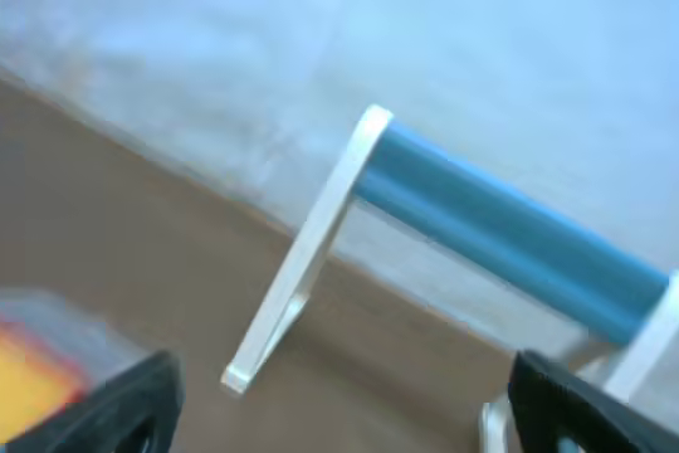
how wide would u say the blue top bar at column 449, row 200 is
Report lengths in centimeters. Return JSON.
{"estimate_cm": 6.6}
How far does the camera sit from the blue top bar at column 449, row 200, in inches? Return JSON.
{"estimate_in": 13.4}
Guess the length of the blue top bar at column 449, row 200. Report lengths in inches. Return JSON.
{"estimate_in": 9.9}
